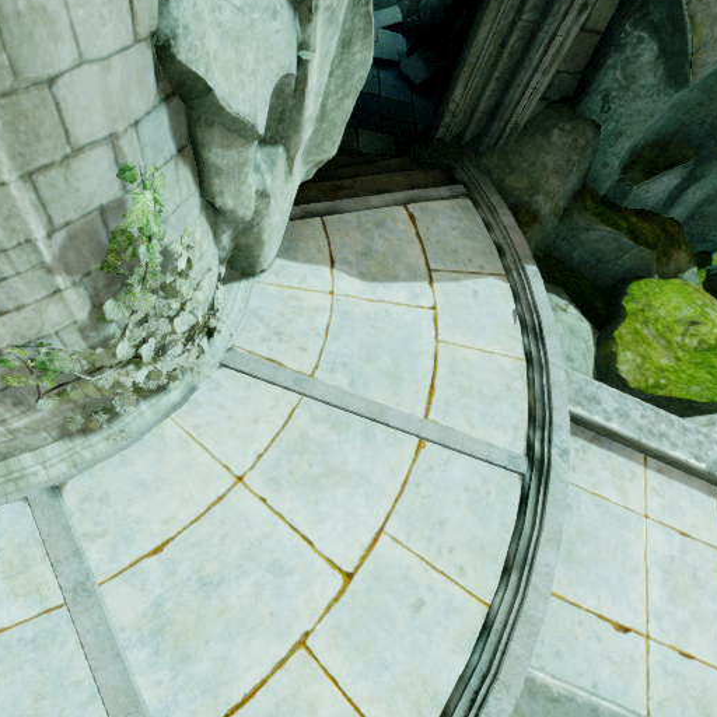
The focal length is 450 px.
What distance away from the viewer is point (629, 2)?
18.8 ft

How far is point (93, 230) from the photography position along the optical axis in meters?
2.74

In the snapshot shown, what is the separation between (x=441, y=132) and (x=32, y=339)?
716 centimetres

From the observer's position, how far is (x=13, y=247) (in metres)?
2.40

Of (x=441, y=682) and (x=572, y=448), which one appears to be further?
(x=572, y=448)

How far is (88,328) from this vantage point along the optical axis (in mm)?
3243

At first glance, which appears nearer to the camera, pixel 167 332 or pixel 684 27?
pixel 167 332

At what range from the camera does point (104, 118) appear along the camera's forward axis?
7.74ft

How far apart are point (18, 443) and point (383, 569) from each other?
11.3 feet

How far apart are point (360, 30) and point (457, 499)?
4770mm

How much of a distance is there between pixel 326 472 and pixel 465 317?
2.96 metres

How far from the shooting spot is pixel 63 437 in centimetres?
408

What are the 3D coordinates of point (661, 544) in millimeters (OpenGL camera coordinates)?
(3528, -2162, -5269)

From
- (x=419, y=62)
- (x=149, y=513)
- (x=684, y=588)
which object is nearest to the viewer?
(x=149, y=513)

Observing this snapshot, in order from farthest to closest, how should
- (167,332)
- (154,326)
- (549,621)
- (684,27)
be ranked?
(684,27) → (549,621) → (167,332) → (154,326)

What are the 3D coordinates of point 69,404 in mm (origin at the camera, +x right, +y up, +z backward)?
(-2448, -386, -3751)

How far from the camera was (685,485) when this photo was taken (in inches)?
227

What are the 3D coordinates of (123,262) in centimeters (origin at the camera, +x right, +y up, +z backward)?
(-166, 68, -314)

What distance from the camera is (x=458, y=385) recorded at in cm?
562

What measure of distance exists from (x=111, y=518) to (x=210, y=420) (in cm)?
124

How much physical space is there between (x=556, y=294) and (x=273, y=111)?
577cm

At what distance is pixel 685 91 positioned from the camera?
6.47m
